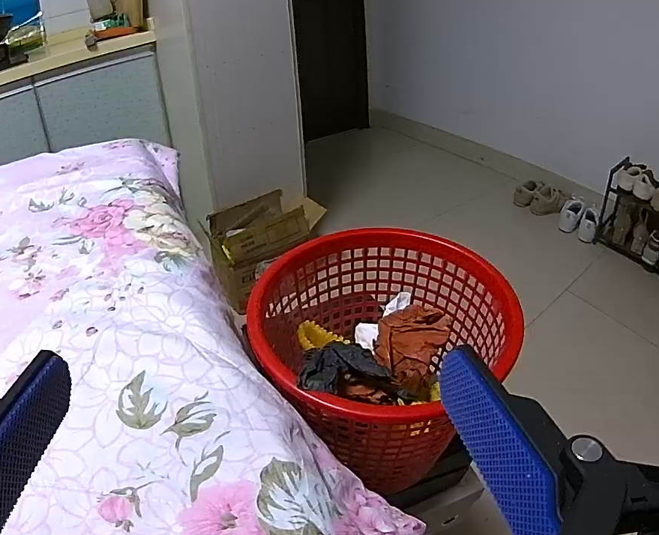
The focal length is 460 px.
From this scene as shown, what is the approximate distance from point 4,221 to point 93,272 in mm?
197

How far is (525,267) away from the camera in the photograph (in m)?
1.47

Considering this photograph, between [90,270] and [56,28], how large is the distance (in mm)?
1626

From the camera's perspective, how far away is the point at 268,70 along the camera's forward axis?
3.870 feet

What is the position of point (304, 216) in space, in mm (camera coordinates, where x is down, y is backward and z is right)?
(-143, -1303, -72)

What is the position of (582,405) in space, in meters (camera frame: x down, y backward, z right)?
(0.353, -1.000, 0.646)

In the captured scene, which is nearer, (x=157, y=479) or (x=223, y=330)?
(x=157, y=479)

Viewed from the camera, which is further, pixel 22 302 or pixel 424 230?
pixel 424 230

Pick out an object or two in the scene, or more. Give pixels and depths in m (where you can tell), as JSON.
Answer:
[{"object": "red mesh basket", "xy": [485, 275]}, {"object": "shoe rack", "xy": [657, 222]}, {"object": "cardboard box", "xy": [260, 237], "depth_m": 1.243}]

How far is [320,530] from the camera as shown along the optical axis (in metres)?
0.19

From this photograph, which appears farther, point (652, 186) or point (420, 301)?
point (652, 186)

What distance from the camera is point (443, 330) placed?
1.275 feet

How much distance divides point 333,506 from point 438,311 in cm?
23.6

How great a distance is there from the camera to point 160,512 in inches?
7.41

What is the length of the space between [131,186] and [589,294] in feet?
4.53

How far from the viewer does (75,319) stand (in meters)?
0.29

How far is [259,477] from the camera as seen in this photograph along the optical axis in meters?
0.21

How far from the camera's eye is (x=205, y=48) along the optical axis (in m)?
1.04
